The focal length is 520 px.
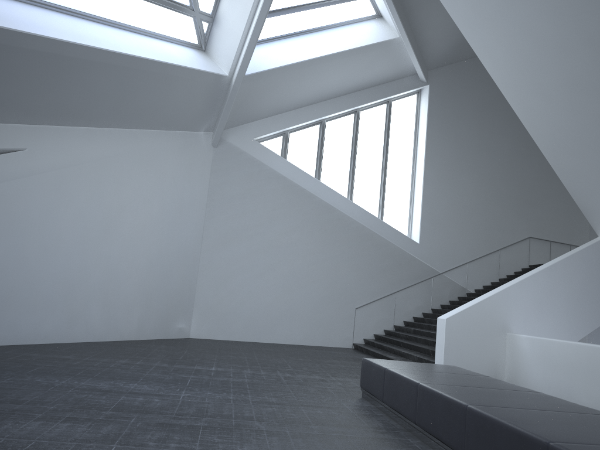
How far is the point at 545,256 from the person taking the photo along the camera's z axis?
808 inches

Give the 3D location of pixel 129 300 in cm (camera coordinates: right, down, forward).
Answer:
(-406, 181, 1239)

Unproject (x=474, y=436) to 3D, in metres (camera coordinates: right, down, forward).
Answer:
(1.44, 1.75, 4.29)

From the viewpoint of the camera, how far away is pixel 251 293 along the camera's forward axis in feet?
50.8

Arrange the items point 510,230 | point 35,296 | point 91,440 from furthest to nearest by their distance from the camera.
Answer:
point 510,230, point 35,296, point 91,440

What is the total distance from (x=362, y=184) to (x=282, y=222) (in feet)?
12.0

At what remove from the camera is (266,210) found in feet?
52.2

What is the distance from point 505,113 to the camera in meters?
20.4

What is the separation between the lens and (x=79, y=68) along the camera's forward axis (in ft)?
32.4

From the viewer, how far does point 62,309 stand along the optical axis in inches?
418

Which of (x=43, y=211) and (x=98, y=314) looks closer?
(x=43, y=211)

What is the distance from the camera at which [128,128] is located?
1234cm

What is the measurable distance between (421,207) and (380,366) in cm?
1205

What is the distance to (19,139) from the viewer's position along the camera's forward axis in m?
9.81

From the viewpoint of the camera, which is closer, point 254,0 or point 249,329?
point 254,0

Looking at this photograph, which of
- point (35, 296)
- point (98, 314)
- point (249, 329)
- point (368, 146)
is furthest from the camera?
point (368, 146)

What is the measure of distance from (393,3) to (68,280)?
35.7ft

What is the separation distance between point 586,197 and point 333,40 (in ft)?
27.1

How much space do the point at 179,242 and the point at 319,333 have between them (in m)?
5.32

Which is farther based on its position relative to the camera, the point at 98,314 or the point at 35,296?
the point at 98,314

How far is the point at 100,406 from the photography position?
5.53 meters

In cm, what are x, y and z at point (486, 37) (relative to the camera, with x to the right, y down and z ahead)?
(383, -385, 1066)

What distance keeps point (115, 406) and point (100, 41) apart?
732 centimetres
